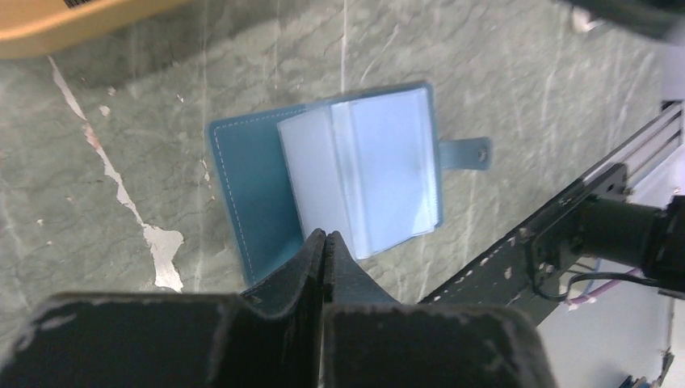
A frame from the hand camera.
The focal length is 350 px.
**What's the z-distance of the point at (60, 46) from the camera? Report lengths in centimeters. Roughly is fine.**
About 13 cm.

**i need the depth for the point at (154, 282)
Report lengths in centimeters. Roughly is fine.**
Somewhere near 17 cm.

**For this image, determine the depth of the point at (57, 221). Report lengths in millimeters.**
Approximately 144 mm.

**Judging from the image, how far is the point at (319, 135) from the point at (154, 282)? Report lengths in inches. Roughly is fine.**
I'd say 4 in.

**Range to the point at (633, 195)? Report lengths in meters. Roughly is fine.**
I'd say 0.45 m.

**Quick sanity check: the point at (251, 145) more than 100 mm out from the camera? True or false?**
True

